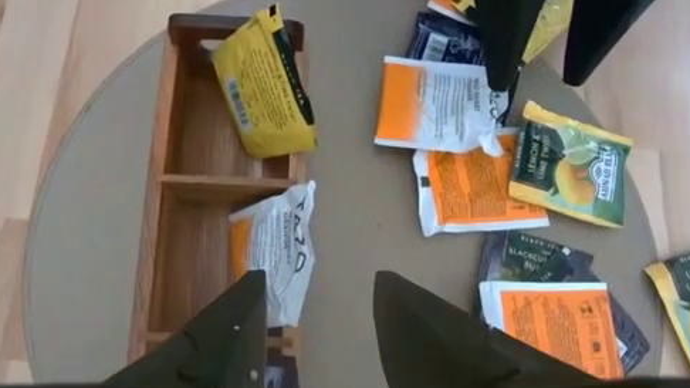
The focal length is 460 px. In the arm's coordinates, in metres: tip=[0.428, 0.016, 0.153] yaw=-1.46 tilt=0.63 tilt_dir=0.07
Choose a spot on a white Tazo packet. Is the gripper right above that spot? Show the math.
White Tazo packet: at (286, 250)
Spot straight below the gripper: (301, 311)
Offset right in the image ≈ -0.006 m
Offset up in the image ≈ 0.027 m
Image right, in the arm's axes = (cos(yaw), sin(yaw)) = (cos(-1.46), sin(-1.46)) = (0.111, -0.994)
Image up, in the arm's axes = (-sin(yaw), cos(yaw)) = (0.994, 0.111)
Move = offset right × image right + offset up × image up = -0.006 × (0.111, -0.994) + 0.027 × (0.994, 0.111) = (0.026, 0.009) m
Goal = tip + move = (0.428, 0.016) + (0.026, 0.009) = (0.454, 0.025) m
Length of the move = √(0.026² + 0.009²) = 0.028 m
Lined up (within 0.02 m)? 0.028 ≥ 0.02, so no
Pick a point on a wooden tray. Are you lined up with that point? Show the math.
Wooden tray: at (205, 179)
Spot straight below the gripper: (301, 311)
Offset right in the image ≈ -0.046 m
Offset up in the image ≈ 0.064 m
Image right, in the arm's axes = (cos(yaw), sin(yaw)) = (cos(-1.46), sin(-1.46)) = (0.111, -0.994)
Image up, in the arm's axes = (-sin(yaw), cos(yaw)) = (0.994, 0.111)
Move = offset right × image right + offset up × image up = -0.046 × (0.111, -0.994) + 0.064 × (0.994, 0.111) = (0.059, 0.053) m
Goal = tip + move = (0.428, 0.016) + (0.059, 0.053) = (0.487, 0.069) m
Length of the move = √(0.059² + 0.053²) = 0.079 m
Lined up (within 0.02 m)? 0.079 ≥ 0.02, so no
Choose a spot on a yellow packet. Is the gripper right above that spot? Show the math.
Yellow packet: at (267, 84)
Spot straight below the gripper: (301, 311)
Offset right in the image ≈ -0.015 m
Offset up in the image ≈ 0.106 m
Image right, in the arm's axes = (cos(yaw), sin(yaw)) = (cos(-1.46), sin(-1.46)) = (0.111, -0.994)
Image up, in the arm's axes = (-sin(yaw), cos(yaw)) = (0.994, 0.111)
Move = offset right × image right + offset up × image up = -0.015 × (0.111, -0.994) + 0.106 × (0.994, 0.111) = (0.104, 0.027) m
Goal = tip + move = (0.428, 0.016) + (0.104, 0.027) = (0.532, 0.043) m
Length of the move = √(0.104² + 0.027²) = 0.107 m
Lined up (within 0.02 m)? 0.107 ≥ 0.02, so no
